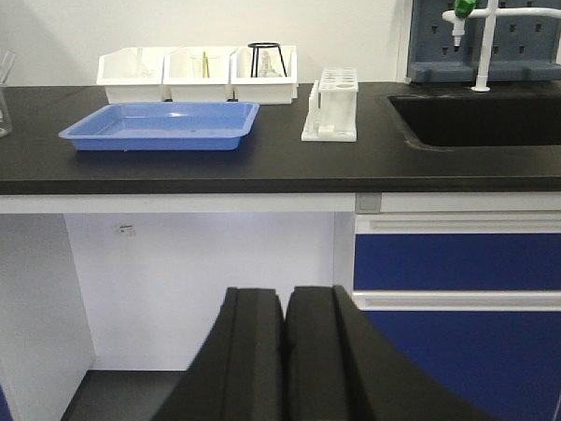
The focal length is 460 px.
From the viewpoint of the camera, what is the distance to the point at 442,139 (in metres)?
1.17

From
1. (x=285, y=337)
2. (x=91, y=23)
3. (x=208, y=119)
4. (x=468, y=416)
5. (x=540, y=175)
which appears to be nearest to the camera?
(x=468, y=416)

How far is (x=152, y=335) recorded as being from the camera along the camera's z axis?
1285 mm

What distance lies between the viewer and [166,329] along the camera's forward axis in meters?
1.27

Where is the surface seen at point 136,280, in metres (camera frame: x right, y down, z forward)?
(-0.372, 0.182, 1.209)

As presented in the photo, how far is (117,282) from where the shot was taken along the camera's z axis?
1214 millimetres

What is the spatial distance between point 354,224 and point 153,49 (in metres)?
0.84

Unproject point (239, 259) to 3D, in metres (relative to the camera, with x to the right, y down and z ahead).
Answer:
(-0.104, 0.123, 1.169)

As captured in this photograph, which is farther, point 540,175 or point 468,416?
point 540,175

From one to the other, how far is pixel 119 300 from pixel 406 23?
1.07 m

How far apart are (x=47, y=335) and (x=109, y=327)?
0.22m

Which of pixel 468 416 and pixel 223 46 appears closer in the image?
pixel 468 416

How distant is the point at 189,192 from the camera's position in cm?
69.2

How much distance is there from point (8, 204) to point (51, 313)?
0.46m

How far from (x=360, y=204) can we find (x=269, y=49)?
58.9cm

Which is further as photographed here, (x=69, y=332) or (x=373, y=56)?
(x=373, y=56)

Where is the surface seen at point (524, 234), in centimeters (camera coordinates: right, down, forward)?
(37.7, 3.7, 72.0)

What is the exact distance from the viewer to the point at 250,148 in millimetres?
802

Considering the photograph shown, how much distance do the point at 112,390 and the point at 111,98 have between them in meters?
0.78

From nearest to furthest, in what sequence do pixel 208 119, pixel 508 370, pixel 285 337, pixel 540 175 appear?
1. pixel 285 337
2. pixel 540 175
3. pixel 508 370
4. pixel 208 119

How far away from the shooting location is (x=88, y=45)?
1.32 meters

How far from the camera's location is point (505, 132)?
115.4cm

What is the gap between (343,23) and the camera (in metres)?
1.27
